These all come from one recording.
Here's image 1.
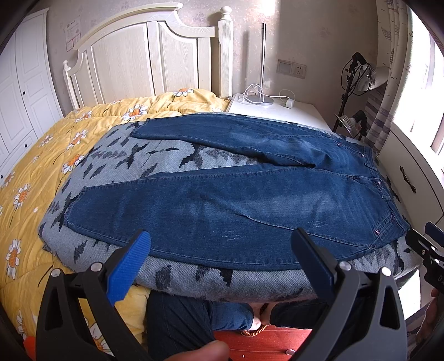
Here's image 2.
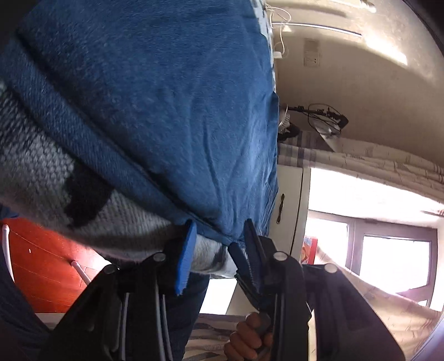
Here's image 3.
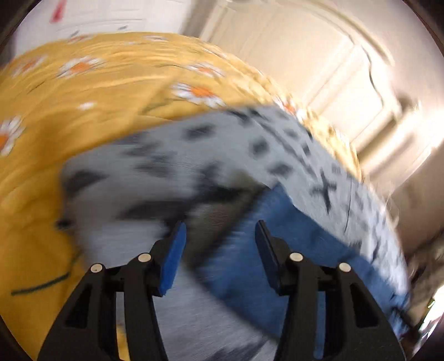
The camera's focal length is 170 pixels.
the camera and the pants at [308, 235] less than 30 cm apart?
yep
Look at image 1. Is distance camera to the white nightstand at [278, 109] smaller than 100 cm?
yep
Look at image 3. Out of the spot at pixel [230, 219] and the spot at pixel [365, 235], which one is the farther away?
the spot at pixel [365, 235]
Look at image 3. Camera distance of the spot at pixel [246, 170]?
23.4 cm
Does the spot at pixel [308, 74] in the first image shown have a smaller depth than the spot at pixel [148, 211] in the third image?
nope
